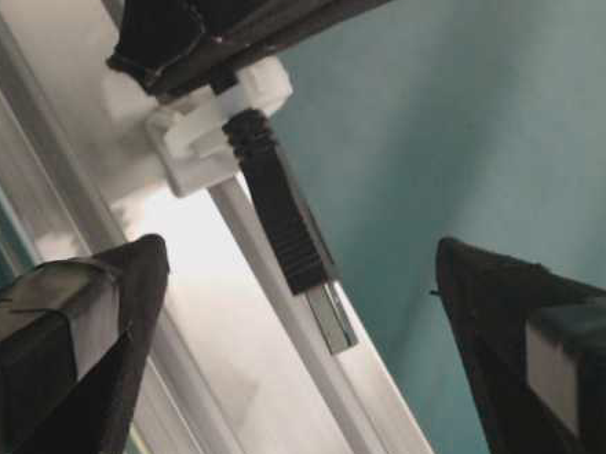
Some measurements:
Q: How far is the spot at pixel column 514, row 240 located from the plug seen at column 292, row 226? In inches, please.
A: About 5.5 inches
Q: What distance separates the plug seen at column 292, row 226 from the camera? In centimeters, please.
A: About 14.5 centimeters
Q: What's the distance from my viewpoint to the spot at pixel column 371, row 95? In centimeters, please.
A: About 25.7 centimeters
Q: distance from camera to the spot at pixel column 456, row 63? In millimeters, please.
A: About 274 millimeters
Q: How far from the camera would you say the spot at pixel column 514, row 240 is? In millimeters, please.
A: About 268 millimeters
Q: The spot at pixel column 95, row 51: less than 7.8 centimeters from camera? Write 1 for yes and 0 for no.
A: 0
